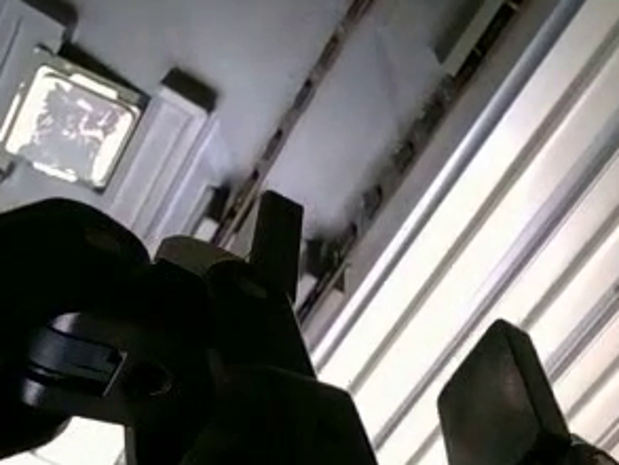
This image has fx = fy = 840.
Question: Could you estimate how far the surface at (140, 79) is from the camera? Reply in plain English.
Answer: Measured from the camera, the surface at (140, 79) is 26.7cm away.

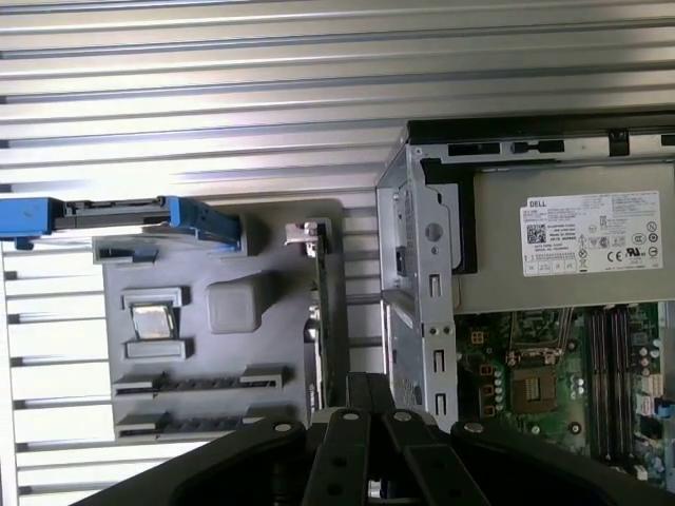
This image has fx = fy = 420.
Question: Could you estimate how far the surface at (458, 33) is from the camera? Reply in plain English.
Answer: Measured from the camera, the surface at (458, 33) is 37.5cm away.

